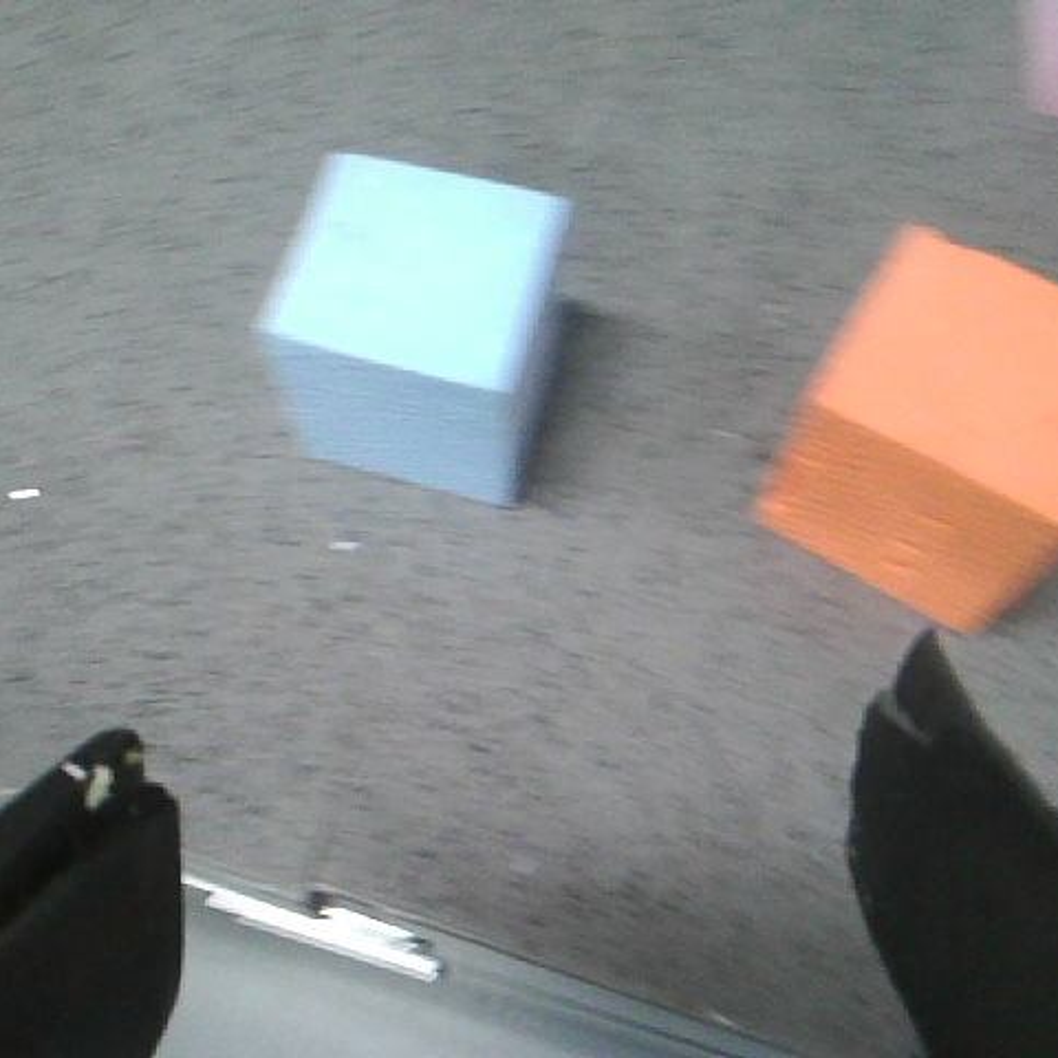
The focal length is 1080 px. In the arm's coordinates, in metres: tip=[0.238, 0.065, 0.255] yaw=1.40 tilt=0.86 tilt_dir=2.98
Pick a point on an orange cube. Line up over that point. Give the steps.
Orange cube: at (948, 461)
Spot straight below the gripper: (524, 962)
Error right in the image ≈ 0.095 m
Error up in the image ≈ 0.090 m
Image right, in the arm's axes = (cos(yaw), sin(yaw)) = (cos(1.40), sin(1.40)) = (0.170, 0.985)
Image up, in the arm's axes = (-sin(yaw), cos(yaw)) = (-0.985, 0.170)
Move = error right × image right + error up × image up = 0.095 × (0.170, 0.985) + 0.090 × (-0.985, 0.170) = (-0.072, 0.109) m
New position = tip + move = (0.238, 0.065) + (-0.072, 0.109) = (0.166, 0.174) m
Distance to move = √((-0.072)² + 0.109²) = 0.131 m
Already lined up (within 0.02 m)? 0.131 ≥ 0.02, so no
